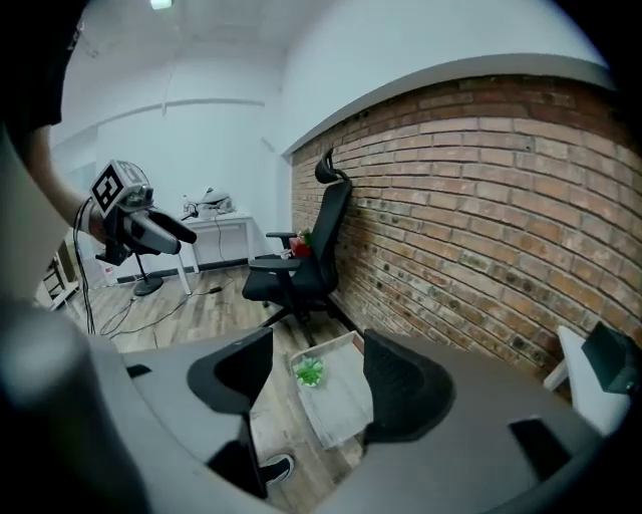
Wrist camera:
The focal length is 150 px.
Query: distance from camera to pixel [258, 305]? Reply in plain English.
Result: Approximately 1.32 m.
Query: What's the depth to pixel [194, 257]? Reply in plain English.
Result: 1.65 m or so.
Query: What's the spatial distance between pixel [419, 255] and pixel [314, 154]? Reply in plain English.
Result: 1.20 m
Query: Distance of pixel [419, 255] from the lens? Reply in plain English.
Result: That's 0.58 m.
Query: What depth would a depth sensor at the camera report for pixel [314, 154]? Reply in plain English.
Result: I'd estimate 1.21 m.
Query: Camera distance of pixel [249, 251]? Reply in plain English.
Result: Close to 1.53 m.
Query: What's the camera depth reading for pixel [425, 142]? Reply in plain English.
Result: About 0.45 m from the camera.
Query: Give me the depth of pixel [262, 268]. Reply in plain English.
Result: About 0.64 m from the camera.
